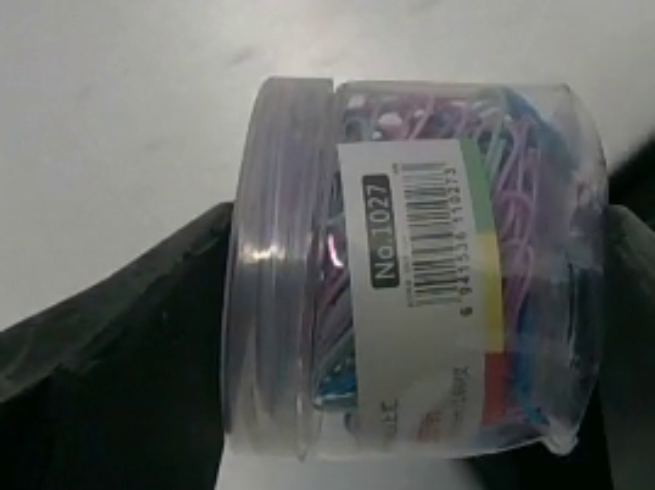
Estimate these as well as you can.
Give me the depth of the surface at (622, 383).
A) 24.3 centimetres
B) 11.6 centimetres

B

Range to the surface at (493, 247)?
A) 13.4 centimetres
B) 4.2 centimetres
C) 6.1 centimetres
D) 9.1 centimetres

A

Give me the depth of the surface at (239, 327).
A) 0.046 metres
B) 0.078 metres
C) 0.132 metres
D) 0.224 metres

C

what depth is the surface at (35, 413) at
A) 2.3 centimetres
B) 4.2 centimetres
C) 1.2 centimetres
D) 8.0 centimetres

D

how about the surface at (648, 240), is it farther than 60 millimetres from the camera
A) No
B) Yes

B

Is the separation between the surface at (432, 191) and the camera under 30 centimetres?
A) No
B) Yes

B

